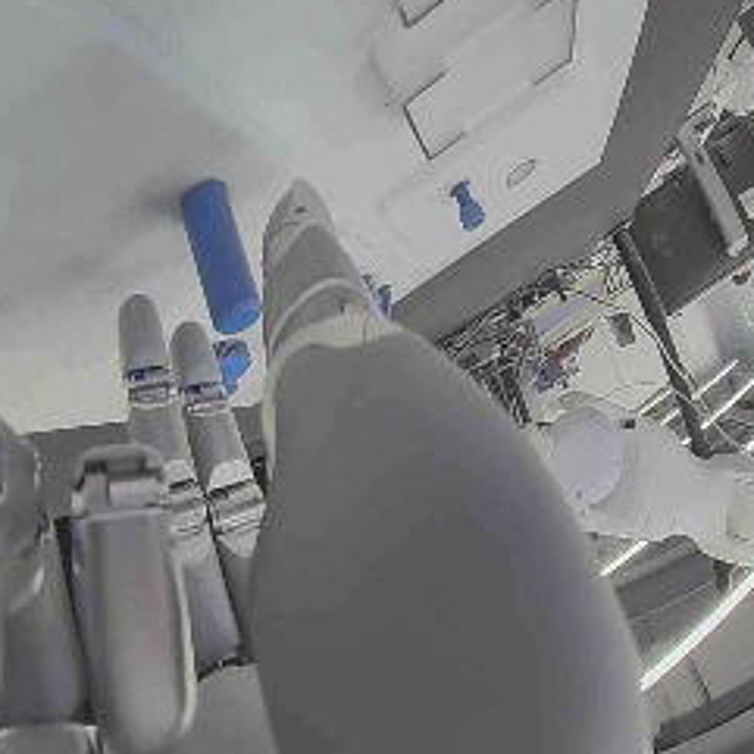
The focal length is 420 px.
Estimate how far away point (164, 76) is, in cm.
9.4
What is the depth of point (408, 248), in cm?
26.3
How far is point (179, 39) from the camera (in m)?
0.09
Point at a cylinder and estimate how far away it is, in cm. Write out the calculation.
Location: (217, 248)
Opposite edges: (199, 186), (242, 330)
Span in pixels = √((242 − 199)² + (330 − 186)²) = 150 px
Actual span ≈ 4.6 cm
Depth = focal length × actual span / span in pixels = 420 × 4.6 / 150 = 12.9 cm
